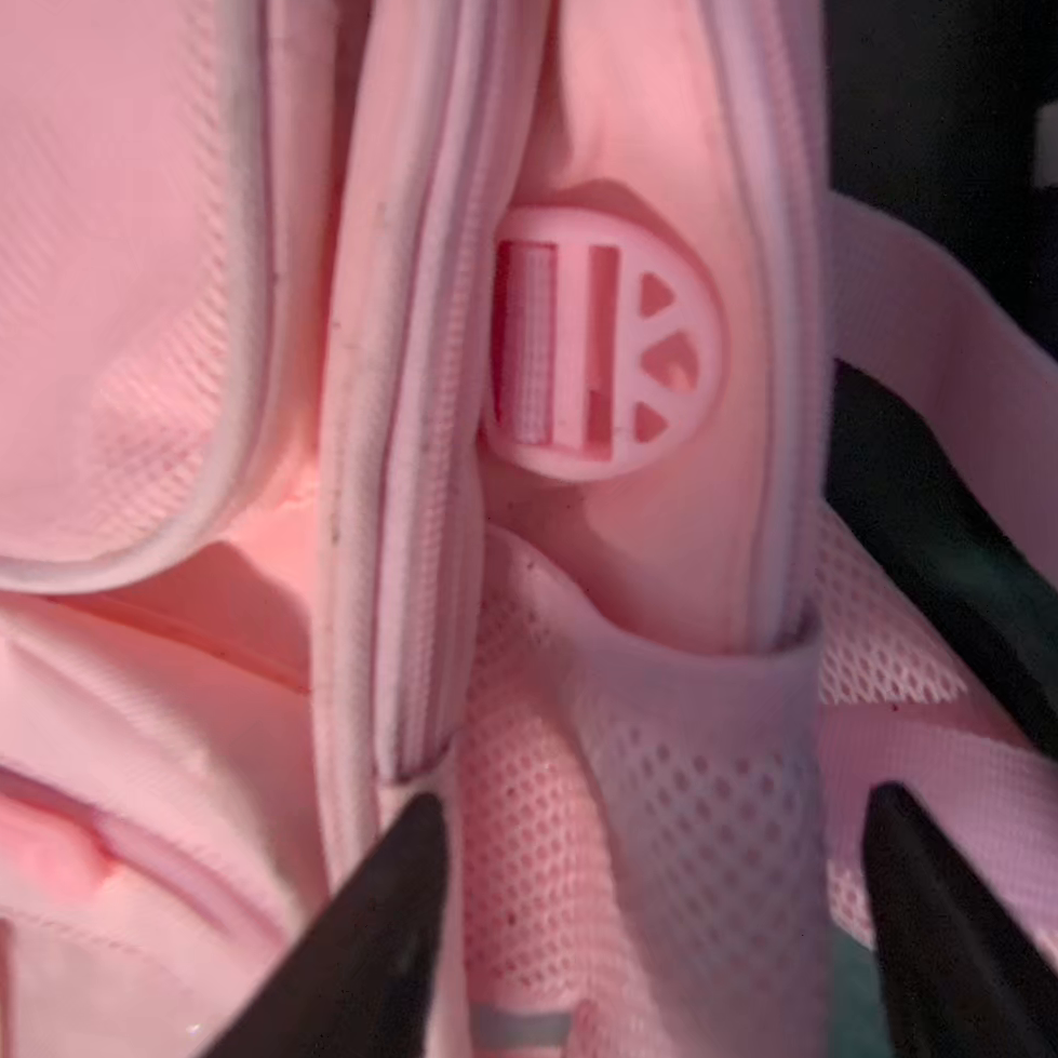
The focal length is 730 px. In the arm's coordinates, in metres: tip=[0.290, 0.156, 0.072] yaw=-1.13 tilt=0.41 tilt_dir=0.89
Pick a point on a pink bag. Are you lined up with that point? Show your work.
Pink bag: at (223, 215)
Where the gripper would land: (643, 860)
Gap right in the image ≈ -0.053 m
Gap up in the image ≈ 0.078 m
Image right, in the arm's axes = (cos(yaw), sin(yaw)) = (cos(-1.13), sin(-1.13)) = (0.427, -0.904)
Image up, in the arm's axes = (-sin(yaw), cos(yaw)) = (0.904, 0.427)
Move = gap right × image right + gap up × image up = -0.053 × (0.427, -0.904) + 0.078 × (0.904, 0.427) = (0.048, 0.081) m
New position = tip + move = (0.290, 0.156) + (0.048, 0.081) = (0.338, 0.237) m
Distance to move = √(0.048² + 0.081²) = 0.094 m
Lined up (within 0.02 m)? 0.094 ≥ 0.02, so no
